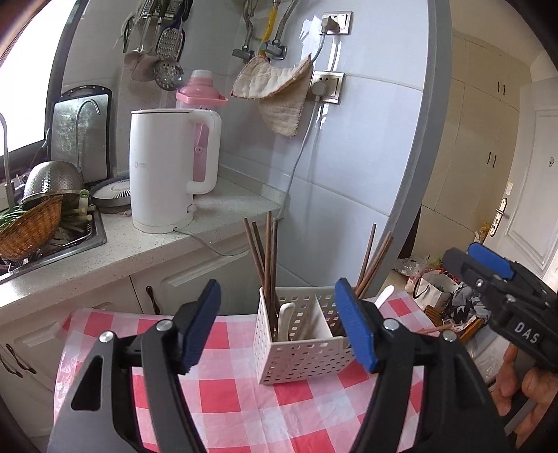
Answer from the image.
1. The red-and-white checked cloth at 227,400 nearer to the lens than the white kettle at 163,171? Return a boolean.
true
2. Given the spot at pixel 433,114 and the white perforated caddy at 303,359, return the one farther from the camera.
the spot at pixel 433,114
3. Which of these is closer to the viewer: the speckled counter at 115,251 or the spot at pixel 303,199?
the speckled counter at 115,251
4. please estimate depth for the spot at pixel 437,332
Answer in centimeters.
~38.5 cm
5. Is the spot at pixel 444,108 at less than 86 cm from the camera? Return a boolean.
true
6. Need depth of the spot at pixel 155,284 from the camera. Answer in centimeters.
~42.2 cm
